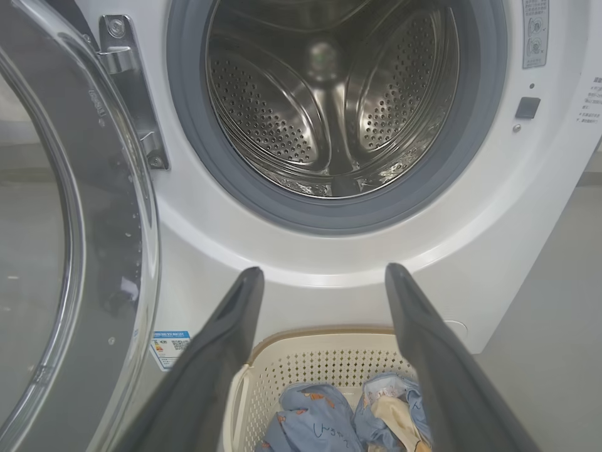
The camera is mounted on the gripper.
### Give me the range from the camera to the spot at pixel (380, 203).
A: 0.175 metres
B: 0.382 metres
B: 0.382 metres

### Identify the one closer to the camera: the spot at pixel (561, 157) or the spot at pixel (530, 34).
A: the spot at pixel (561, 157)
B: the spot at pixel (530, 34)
B: the spot at pixel (530, 34)

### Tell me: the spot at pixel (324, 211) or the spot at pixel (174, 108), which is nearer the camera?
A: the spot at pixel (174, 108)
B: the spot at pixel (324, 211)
A: the spot at pixel (174, 108)

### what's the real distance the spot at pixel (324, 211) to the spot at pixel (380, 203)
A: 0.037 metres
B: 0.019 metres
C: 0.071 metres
C: 0.071 metres

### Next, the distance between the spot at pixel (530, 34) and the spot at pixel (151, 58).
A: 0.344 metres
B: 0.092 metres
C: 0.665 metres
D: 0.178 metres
A: 0.344 metres

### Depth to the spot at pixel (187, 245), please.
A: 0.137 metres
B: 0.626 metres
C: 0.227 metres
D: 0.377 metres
D: 0.377 metres

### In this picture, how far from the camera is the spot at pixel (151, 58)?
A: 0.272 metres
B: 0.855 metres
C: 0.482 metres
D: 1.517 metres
A: 0.272 metres

